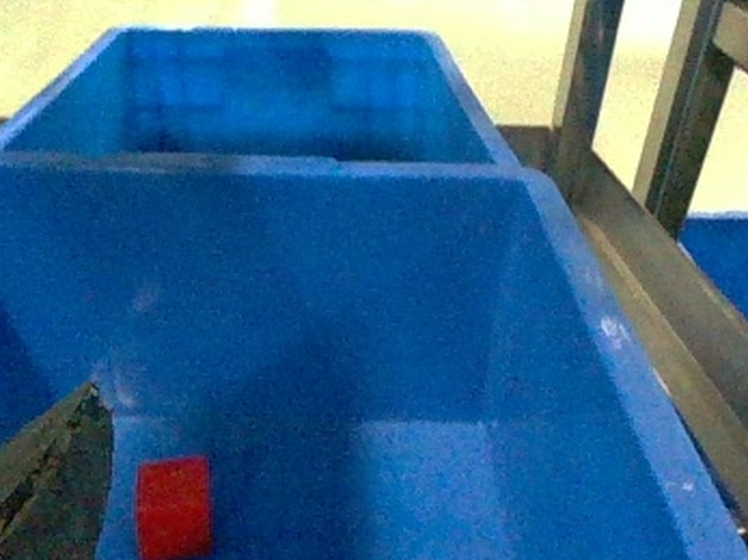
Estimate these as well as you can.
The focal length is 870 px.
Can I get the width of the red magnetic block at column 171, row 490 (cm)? About 3.5 centimetres
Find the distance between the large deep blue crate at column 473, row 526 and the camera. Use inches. About 18.5 inches
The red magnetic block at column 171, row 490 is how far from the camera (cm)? About 43.5 centimetres
